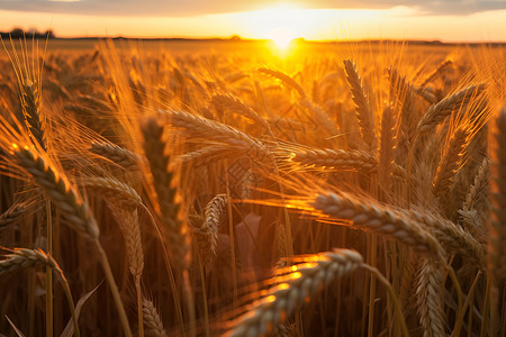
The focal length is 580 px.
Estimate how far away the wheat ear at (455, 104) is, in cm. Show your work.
Edges: (419, 132), (485, 83)
True size ≈ 9.0 cm
Apparent size = √((485 - 419)² + (132 - 83)²) = 82 px
Distance from the camera = focal length × true size / apparent size = 580 × 9.0 / 82 = 63.7 cm
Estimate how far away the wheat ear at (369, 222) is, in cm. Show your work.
Edges: (312, 198), (442, 248)
True size ≈ 9.8 cm
Apparent size = √((442 - 312)² + (248 - 198)²) = 139 px
Distance from the camera = focal length × true size / apparent size = 580 × 9.8 / 139 = 40.9 cm
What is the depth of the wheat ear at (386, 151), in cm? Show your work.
Edges: (387, 107), (386, 187)
True size ≈ 7.2 cm
Apparent size = √((387 - 386)² + (187 - 107)²) = 80 px
Distance from the camera = focal length × true size / apparent size = 580 × 7.2 / 80 = 52.2 cm
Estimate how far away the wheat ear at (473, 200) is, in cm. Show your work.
Edges: (485, 157), (481, 243)
True size ≈ 9.0 cm
Apparent size = √((485 - 481)² + (243 - 157)²) = 86 px
Distance from the camera = focal length × true size / apparent size = 580 × 9.0 / 86 = 60.7 cm
